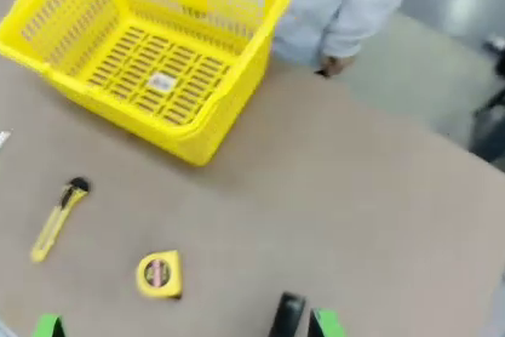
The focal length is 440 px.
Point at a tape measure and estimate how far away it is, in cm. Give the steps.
Position in the image: (158, 274)
Edge pixels: (159, 252), (159, 297)
Span in the image = 297 - 252 = 45 px
Real span: about 6.0 cm
Depth = focal length * real span / span in the image = 440 * 6.0 / 45 = 58.7 cm
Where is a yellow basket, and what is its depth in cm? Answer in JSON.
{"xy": [150, 32], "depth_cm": 73.8}
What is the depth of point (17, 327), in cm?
60.6
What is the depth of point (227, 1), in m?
0.588
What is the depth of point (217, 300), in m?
0.576
